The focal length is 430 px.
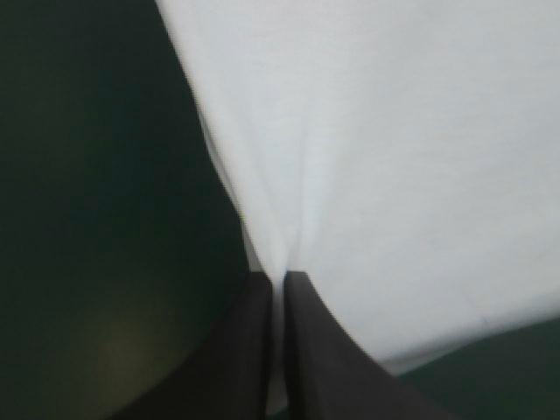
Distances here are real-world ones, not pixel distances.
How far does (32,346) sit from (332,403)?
0.201 metres

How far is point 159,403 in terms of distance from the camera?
6.2cm

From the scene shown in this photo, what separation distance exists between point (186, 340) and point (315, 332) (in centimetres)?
14.2

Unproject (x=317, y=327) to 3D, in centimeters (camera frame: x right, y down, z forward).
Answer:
(0.8, 2.8, 8.6)

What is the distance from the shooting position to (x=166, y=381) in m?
0.067

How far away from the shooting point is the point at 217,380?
0.068 m

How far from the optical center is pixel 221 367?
0.237 ft

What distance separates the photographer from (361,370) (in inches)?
2.82

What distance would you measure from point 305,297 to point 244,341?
2.2cm

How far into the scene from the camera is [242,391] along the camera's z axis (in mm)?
65

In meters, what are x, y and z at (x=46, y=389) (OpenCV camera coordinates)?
(-0.109, 0.096, 0.208)

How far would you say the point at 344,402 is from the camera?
0.061 metres

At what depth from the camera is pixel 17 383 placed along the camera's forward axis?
20.9cm

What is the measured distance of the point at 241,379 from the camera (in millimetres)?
69

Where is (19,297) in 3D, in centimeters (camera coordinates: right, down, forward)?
(-12.6, 5.4, 21.4)

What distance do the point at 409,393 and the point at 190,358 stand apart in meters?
0.036

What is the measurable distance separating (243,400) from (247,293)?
1.54 inches
